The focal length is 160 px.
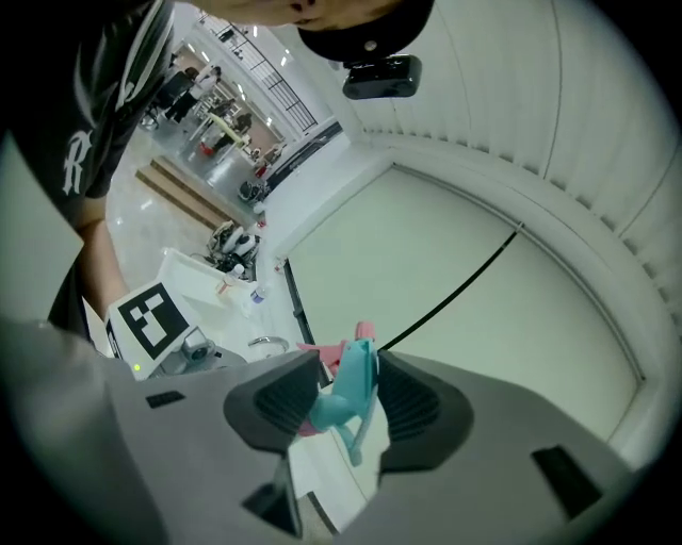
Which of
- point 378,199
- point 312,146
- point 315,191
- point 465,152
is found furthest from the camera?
point 312,146

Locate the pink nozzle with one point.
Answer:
[366, 330]

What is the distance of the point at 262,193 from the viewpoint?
377.8cm

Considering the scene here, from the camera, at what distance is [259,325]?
2.668 ft

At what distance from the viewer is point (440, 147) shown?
4.420 ft

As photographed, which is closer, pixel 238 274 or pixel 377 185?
pixel 238 274

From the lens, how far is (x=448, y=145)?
1.299 metres

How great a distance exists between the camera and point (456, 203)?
132.1 centimetres

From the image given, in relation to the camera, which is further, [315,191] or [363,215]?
[315,191]

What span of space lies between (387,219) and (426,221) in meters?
0.434

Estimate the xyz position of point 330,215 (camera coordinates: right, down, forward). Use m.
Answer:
(-0.199, -0.880, 2.295)

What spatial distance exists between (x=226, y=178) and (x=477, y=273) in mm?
5016

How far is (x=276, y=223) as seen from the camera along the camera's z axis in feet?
9.177

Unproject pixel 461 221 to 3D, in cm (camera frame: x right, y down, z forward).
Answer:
(106.0, -47.9, 122.7)

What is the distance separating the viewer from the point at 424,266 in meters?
1.260

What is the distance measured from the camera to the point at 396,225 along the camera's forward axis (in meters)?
1.594

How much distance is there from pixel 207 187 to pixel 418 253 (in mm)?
3701

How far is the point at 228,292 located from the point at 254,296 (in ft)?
0.546
